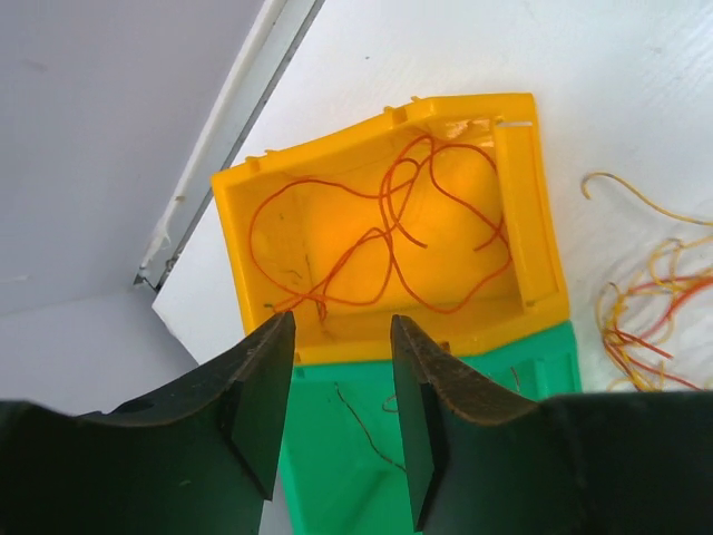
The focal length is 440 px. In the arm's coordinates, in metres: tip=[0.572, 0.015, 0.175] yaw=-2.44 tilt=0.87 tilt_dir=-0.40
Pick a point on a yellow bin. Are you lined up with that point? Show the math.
Yellow bin: at (295, 233)
Where the gripper would land if lowered straight down: (459, 270)
Error right in the image: about -0.113 m
Error up in the image: about 0.022 m
Image right, in the arm's axes = (cos(yaw), sin(yaw)) = (cos(-2.44), sin(-2.44)) = (-0.764, -0.645)
Image up, in the arm's axes = (-sin(yaw), cos(yaw)) = (0.645, -0.764)
Move = error right * image right + error up * image up = -0.113 * (-0.764, -0.645) + 0.022 * (0.645, -0.764) = (0.101, 0.056) m
Goal = tip + move = (0.572, 0.015) + (0.101, 0.056) = (0.673, 0.071) m
Length of the move = sqrt(0.101^2 + 0.056^2) = 0.115 m
Lined up (within 0.02 m)? 0.115 >= 0.02, so no
